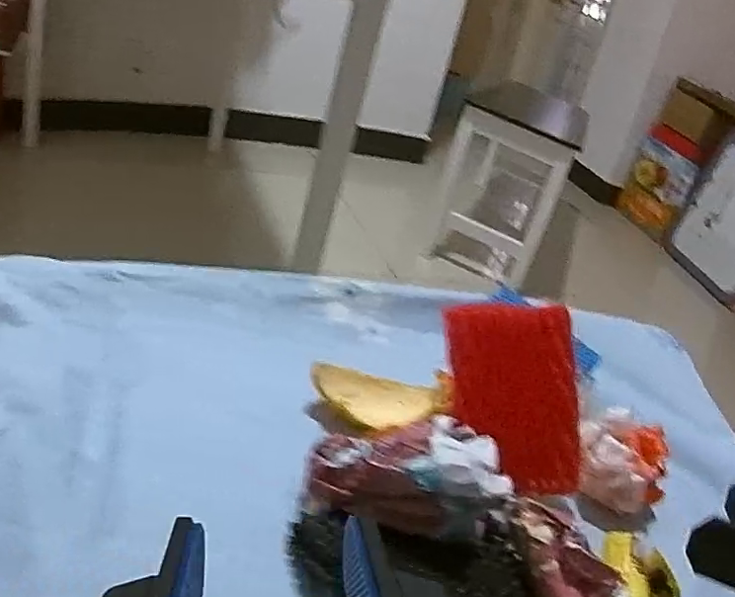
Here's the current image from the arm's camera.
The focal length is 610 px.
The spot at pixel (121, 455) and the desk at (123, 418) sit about 2.3 centimeters from each other.
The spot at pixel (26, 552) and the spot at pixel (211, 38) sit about 193.7 centimeters from each other.
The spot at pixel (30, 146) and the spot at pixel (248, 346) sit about 168.5 centimeters from each other.
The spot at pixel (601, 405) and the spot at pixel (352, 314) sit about 17.9 centimeters from each other.
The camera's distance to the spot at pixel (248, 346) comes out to 33.2 centimeters.
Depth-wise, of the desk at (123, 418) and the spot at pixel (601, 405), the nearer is the desk at (123, 418).
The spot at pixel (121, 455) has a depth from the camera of 24.4 centimeters.
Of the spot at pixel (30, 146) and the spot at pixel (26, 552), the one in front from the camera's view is the spot at pixel (26, 552).
